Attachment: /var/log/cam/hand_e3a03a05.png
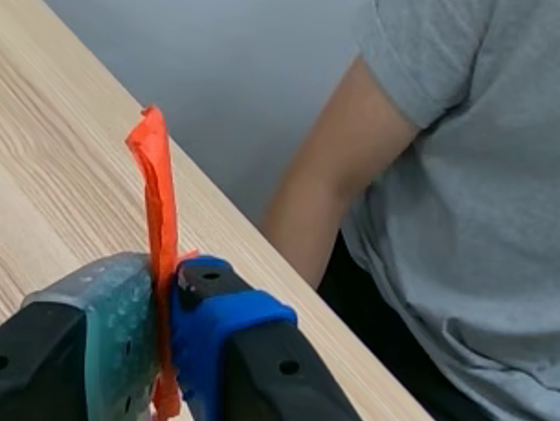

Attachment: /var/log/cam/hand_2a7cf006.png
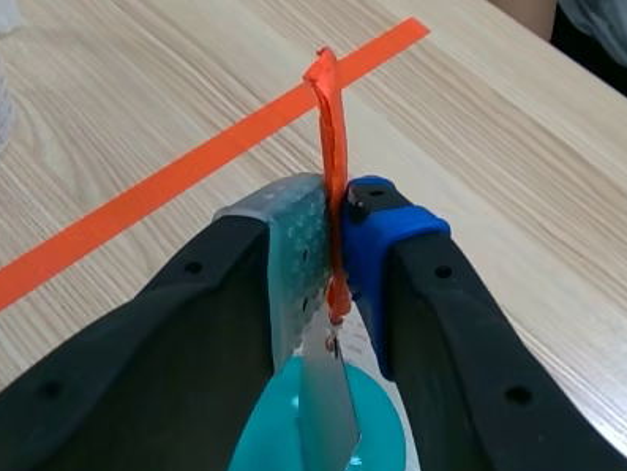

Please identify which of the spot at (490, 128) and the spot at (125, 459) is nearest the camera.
spot at (125, 459)
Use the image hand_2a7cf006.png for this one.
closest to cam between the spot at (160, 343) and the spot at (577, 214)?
spot at (160, 343)
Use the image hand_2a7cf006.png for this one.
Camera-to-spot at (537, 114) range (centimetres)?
39.6
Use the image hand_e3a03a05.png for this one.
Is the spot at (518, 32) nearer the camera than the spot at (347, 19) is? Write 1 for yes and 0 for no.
1
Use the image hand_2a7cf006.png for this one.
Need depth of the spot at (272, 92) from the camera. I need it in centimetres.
39.2
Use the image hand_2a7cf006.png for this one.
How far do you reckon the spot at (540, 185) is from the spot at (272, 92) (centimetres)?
17.8
